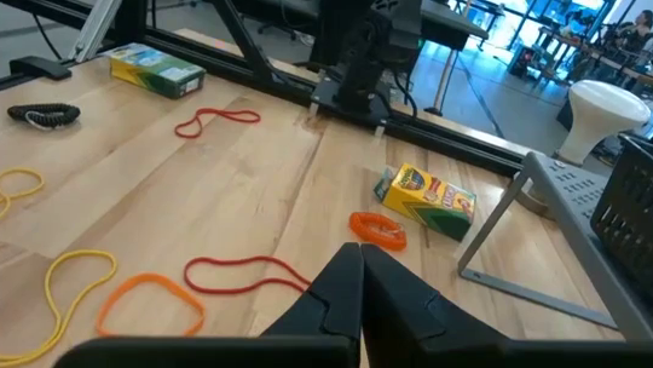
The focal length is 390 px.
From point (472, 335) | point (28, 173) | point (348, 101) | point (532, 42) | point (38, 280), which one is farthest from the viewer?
point (532, 42)

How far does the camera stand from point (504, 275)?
40.3cm

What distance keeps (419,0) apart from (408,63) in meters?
0.084

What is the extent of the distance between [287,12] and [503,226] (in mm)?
777

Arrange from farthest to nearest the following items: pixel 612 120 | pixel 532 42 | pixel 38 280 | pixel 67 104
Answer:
1. pixel 532 42
2. pixel 612 120
3. pixel 67 104
4. pixel 38 280

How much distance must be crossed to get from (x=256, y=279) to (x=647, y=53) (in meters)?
4.977

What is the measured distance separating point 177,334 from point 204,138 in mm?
260

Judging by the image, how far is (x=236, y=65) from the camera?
633 mm

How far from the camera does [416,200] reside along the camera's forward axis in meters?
0.431

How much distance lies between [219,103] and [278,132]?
97 mm

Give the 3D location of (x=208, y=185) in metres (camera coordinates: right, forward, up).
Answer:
(-0.115, 0.384, -0.002)

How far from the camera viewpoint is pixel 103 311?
24.5 cm

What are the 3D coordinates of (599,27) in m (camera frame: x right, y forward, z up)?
(2.760, 3.945, 1.584)

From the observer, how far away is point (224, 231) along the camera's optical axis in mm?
337

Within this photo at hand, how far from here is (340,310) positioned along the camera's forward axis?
0.219ft

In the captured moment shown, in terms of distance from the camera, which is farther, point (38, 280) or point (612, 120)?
point (612, 120)

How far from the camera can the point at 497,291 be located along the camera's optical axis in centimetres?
37.9

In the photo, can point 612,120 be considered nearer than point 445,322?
No

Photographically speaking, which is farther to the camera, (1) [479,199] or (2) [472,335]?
(1) [479,199]

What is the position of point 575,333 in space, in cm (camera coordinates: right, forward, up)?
(23.3, 36.0, -14.0)

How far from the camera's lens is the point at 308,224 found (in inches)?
14.92

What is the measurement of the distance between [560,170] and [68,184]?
1.318 feet

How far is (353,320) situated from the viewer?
0.210 feet
